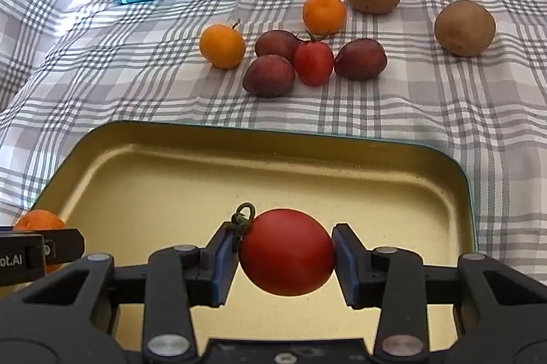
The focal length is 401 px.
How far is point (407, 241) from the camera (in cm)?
25.1
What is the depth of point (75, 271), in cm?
7.8
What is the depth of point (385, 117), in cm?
29.9
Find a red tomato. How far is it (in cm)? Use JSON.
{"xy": [286, 251], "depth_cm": 11.3}
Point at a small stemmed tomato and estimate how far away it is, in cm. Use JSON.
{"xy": [314, 62], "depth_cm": 32.6}
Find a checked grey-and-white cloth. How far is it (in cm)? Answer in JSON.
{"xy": [544, 131], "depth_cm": 26.5}
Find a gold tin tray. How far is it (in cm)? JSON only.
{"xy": [150, 179], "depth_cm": 31.2}
